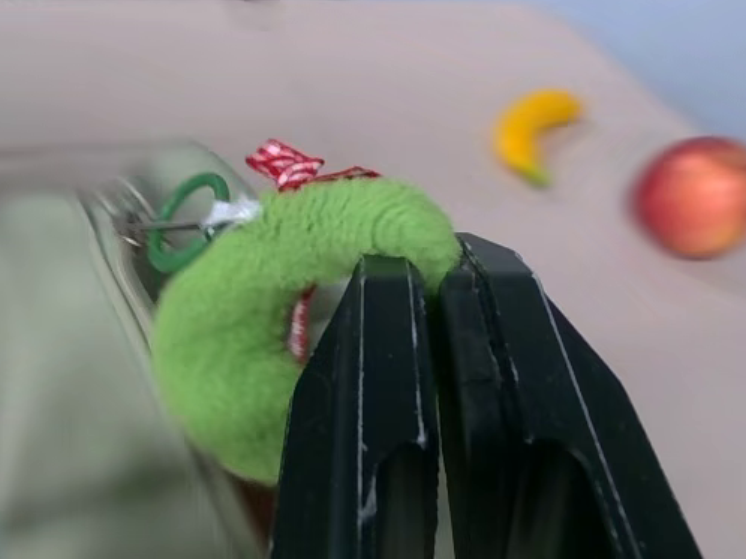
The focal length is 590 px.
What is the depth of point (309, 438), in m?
0.060
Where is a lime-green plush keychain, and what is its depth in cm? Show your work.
Position in the image: (223, 364)
Endpoints: (184, 428), (390, 180)
Apparent size = √((390 − 184)² + (428 − 180)²) = 322 px
Physical size ≈ 5.6 cm
Distance = focal length × physical size / apparent size = 590 × 5.6 / 322 = 10.3 cm
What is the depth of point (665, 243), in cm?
43.2
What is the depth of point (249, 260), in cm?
10.0
